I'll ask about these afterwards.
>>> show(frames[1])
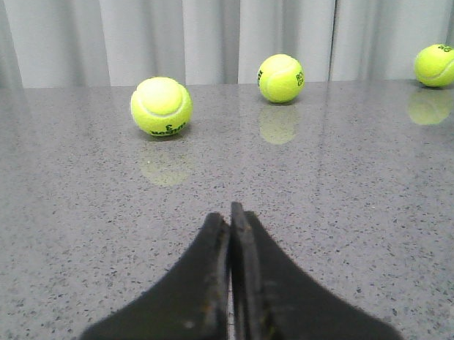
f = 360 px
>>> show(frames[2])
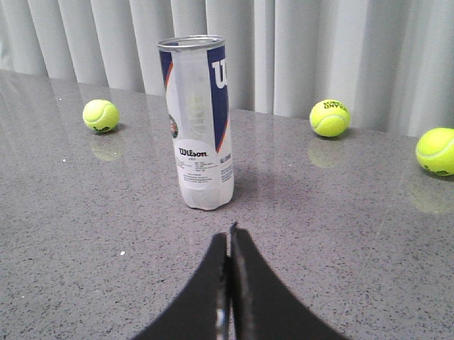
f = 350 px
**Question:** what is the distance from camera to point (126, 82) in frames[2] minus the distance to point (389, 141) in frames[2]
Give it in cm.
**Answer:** The gap is 39.3 cm.

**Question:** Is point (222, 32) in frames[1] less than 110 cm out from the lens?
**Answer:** Yes

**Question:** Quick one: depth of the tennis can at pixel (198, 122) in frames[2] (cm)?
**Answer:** Depth: 39.2 cm.

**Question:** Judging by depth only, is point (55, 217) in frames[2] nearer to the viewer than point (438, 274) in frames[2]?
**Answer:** No

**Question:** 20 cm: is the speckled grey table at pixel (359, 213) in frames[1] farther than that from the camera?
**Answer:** Yes

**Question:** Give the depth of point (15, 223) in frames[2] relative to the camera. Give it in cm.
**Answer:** That's 45.5 cm.

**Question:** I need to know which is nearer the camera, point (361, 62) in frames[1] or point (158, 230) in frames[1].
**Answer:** It's point (158, 230) in frames[1].

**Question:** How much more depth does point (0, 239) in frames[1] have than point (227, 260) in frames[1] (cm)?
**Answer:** It's 14.7 cm farther away.

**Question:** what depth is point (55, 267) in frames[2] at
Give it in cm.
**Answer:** About 37.8 cm.

